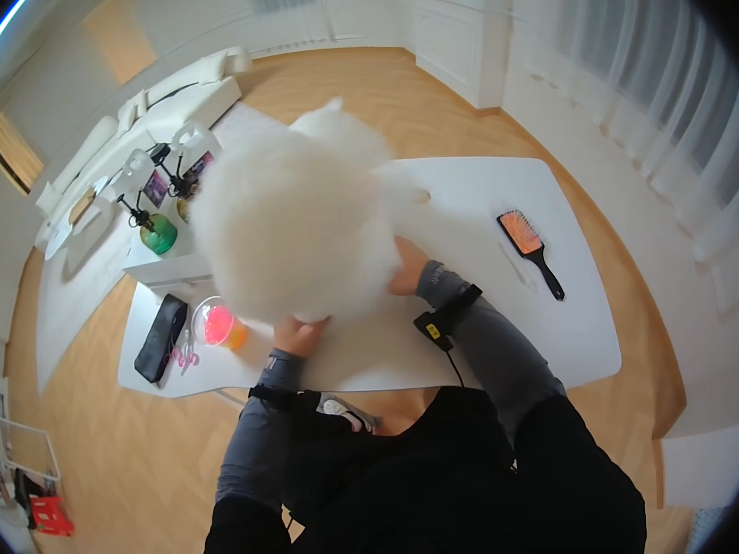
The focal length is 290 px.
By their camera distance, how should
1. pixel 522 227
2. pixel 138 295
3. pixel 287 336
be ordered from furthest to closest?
pixel 138 295 → pixel 522 227 → pixel 287 336

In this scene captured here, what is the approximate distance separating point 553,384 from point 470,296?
7.10 inches

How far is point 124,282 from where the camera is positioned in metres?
1.50

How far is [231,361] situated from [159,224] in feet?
1.08

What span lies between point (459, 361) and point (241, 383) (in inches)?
16.08

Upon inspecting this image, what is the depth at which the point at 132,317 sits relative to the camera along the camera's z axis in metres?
0.57

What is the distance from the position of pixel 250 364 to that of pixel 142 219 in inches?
14.74

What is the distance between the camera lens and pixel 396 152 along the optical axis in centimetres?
212.5

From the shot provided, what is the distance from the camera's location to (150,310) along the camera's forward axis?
56.6cm

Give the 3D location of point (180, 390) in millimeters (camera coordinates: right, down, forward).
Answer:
(-407, 246, 482)

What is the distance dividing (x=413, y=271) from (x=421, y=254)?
0.113ft

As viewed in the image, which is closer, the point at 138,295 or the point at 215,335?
the point at 215,335

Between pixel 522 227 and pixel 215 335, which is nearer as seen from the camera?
pixel 215 335

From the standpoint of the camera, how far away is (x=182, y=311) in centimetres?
54.6

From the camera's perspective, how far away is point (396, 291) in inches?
17.39

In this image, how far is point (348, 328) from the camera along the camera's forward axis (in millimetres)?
437

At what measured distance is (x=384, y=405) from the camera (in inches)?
43.42

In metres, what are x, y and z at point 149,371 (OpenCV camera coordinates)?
(-0.493, 0.212, 0.473)

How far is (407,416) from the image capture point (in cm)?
109.7

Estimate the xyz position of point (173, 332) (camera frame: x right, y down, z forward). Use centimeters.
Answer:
(-44.3, 12.6, 52.6)

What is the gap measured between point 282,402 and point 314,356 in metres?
0.09

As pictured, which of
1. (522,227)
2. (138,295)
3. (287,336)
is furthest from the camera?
(138,295)
